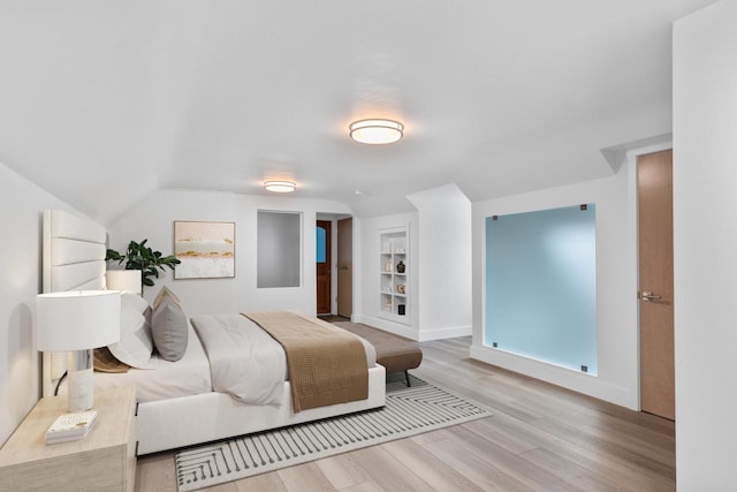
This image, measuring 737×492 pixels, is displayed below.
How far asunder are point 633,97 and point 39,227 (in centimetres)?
363

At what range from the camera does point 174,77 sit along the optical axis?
7.36 feet

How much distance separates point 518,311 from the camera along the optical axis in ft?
15.4

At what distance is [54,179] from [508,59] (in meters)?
2.60

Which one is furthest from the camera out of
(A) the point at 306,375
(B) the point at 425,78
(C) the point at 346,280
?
(C) the point at 346,280

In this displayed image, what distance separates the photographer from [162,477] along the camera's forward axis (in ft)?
7.91

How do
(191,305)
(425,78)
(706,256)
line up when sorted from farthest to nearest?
(191,305)
(425,78)
(706,256)

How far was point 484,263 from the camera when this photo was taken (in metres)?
5.16

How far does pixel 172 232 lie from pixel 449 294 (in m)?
4.40

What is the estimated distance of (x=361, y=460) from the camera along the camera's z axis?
2613 millimetres

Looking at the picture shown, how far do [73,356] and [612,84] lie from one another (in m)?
3.34

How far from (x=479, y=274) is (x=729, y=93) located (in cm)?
364

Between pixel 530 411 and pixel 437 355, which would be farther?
pixel 437 355

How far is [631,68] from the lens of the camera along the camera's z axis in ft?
7.54

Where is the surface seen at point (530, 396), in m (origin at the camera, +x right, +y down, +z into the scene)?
(1.49, 1.39, 3.79)

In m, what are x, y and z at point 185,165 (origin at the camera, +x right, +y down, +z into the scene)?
(-2.03, -0.90, 4.59)

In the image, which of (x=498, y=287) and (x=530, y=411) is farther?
(x=498, y=287)

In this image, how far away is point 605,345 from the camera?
3.74 m

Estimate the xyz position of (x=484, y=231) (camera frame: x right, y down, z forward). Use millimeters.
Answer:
(1449, -187, 5164)

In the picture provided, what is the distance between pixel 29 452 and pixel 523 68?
2900 mm

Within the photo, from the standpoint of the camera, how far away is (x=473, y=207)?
5309 mm

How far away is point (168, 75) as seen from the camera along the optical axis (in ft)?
7.06

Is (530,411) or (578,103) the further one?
(530,411)
